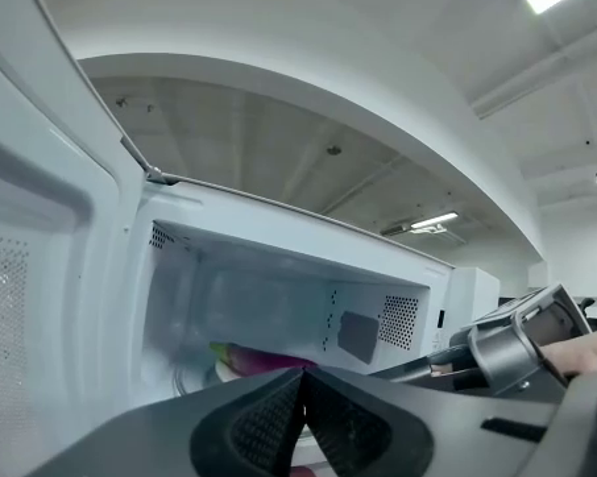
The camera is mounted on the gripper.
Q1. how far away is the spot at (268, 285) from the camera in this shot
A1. approx. 0.39 m

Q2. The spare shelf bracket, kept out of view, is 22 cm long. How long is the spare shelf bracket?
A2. 22 cm

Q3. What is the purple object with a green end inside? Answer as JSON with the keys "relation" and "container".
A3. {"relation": "in", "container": "microwave"}

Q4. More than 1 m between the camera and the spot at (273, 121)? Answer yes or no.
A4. yes

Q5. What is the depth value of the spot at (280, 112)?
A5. approx. 2.40 m

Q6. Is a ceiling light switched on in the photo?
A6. Yes, it is

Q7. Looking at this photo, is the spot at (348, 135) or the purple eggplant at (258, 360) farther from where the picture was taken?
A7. the spot at (348, 135)

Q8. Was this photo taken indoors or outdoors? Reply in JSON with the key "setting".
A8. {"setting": "indoors"}

